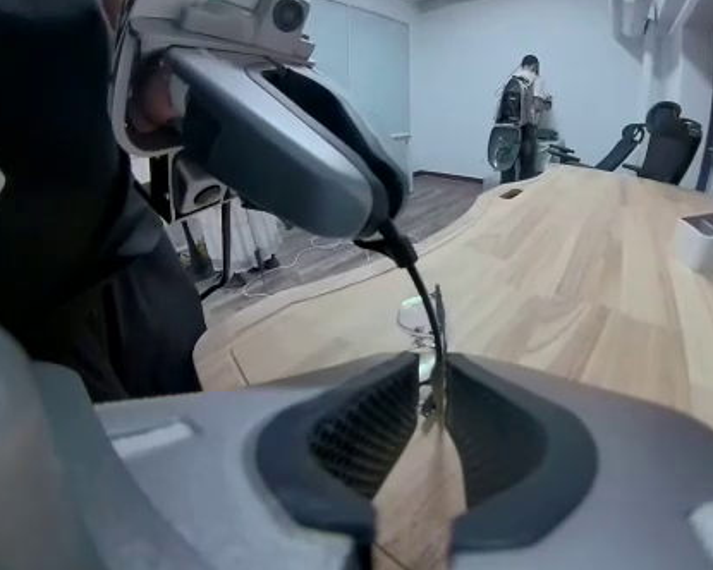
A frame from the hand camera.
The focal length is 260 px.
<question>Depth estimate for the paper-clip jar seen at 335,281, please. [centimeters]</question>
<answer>This photo doesn't show any paper-clip jar.</answer>
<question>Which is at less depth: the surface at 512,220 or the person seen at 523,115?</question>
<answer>The surface at 512,220.</answer>
